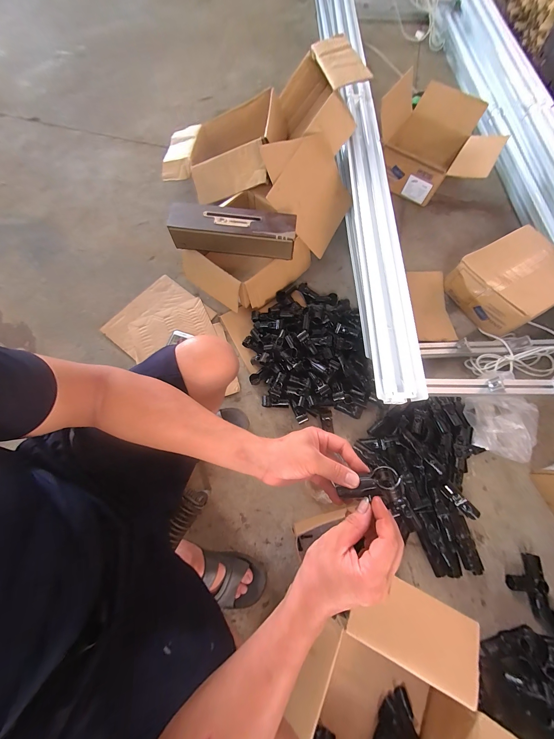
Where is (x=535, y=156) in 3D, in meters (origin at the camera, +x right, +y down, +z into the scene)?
(1.204, -0.993, 1.181)

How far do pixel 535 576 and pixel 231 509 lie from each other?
81.3cm

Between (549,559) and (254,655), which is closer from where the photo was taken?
(254,655)

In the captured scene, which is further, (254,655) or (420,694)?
(420,694)

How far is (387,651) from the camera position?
1.646 feet

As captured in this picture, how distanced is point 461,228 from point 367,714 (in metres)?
1.570

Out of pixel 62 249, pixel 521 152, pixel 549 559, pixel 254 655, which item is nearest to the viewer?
pixel 254 655

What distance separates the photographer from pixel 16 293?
1.020 m

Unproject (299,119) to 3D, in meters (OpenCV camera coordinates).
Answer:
(0.099, -1.090, 1.106)

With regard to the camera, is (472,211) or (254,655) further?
(472,211)

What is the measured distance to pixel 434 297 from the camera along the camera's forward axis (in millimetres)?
965

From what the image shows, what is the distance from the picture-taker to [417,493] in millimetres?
669

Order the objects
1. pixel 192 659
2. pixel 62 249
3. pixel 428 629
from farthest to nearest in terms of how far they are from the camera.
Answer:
pixel 62 249 > pixel 428 629 > pixel 192 659

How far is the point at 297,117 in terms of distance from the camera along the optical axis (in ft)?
3.592

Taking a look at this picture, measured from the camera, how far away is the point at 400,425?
2.522 ft

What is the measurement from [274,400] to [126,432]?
48.0cm

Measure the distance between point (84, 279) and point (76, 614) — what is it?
103.6 cm

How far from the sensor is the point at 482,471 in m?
0.759

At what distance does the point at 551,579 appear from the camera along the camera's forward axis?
67.2 centimetres

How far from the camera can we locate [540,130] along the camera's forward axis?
45.97 inches

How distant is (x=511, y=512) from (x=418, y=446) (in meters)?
0.343

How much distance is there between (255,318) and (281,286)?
0.151 meters

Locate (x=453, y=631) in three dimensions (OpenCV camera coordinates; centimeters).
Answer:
(36.1, 53.4, 51.8)
